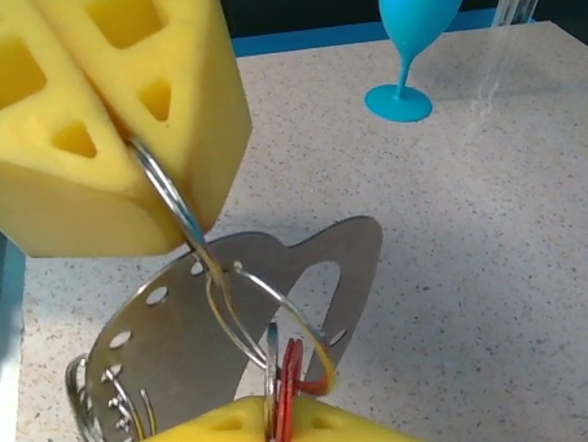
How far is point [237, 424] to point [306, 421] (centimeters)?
1 centimeter
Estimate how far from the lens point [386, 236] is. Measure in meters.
0.43 meters
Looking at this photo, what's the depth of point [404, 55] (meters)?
0.53 meters
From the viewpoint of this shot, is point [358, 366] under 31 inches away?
yes
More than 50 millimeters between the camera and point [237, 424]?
yes
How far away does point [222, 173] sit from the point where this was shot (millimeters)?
78 millimeters
